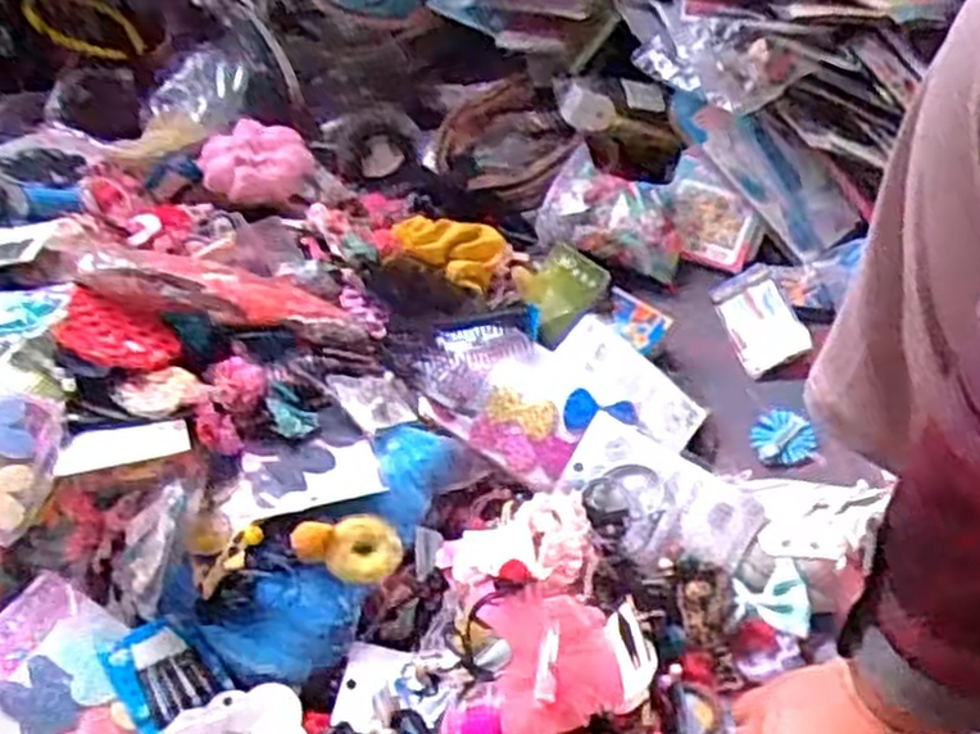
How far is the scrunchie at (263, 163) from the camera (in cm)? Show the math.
Endpoints: (195, 162), (316, 162)
Actual size: about 11.1 cm
Apparent size = 316 - 195 = 121 px
Focal length: about 970 px
Depth = focal length * actual size / apparent size = 970 * 11.1 / 121 = 89.0 cm
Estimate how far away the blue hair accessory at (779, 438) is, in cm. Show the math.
Endpoints: (749, 438), (816, 438)
Actual size: about 5.4 cm
Apparent size = 816 - 749 = 67 px
Depth = focal length * actual size / apparent size = 970 * 5.4 / 67 = 78.2 cm
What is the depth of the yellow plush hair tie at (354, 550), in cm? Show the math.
Endpoints: (296, 557), (403, 544)
Actual size: about 7.1 cm
Apparent size = sqrt((403 - 296)^2 + (557 - 544)^2) = 108 px
Depth = focal length * actual size / apparent size = 970 * 7.1 / 108 = 63.8 cm
